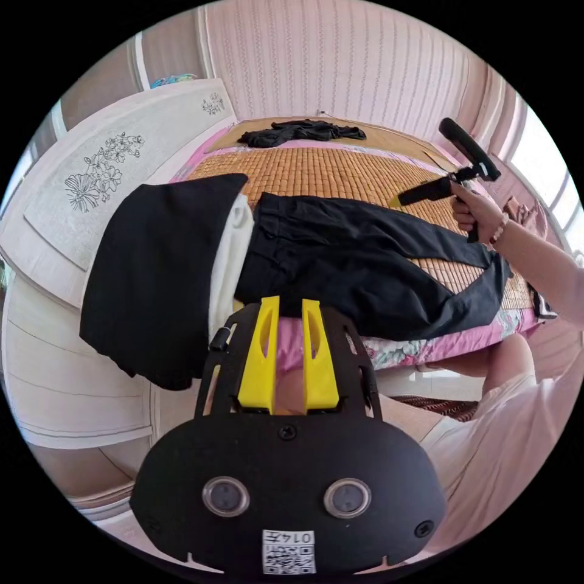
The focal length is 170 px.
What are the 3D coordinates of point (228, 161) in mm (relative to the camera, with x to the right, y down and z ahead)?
(-361, -744, 723)

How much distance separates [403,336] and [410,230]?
1.181 ft

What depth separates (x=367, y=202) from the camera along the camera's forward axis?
0.535 meters

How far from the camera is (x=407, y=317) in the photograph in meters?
0.357

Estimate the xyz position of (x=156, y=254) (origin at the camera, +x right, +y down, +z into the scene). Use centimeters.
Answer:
(-19.0, -5.9, 18.6)

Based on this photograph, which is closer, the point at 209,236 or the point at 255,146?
the point at 209,236

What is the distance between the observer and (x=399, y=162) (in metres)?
0.736

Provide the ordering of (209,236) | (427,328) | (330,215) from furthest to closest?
(330,215) > (427,328) > (209,236)

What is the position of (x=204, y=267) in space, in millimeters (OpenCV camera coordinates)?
(-112, -37, 196)

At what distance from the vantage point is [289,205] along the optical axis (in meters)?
0.496

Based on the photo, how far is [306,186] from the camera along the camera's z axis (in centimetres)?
56.7

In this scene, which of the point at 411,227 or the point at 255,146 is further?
the point at 255,146

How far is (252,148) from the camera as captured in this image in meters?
0.781

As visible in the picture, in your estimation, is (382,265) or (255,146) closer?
(382,265)

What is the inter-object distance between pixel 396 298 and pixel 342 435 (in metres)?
0.400

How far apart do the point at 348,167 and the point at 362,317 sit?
72.4 centimetres

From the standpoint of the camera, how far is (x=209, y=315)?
20.3 centimetres

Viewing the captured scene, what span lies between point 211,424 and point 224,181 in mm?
327

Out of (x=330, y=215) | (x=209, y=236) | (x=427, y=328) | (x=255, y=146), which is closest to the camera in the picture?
(x=209, y=236)

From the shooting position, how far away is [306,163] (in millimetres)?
657

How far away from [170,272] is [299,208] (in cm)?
42.2

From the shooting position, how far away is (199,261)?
195 mm
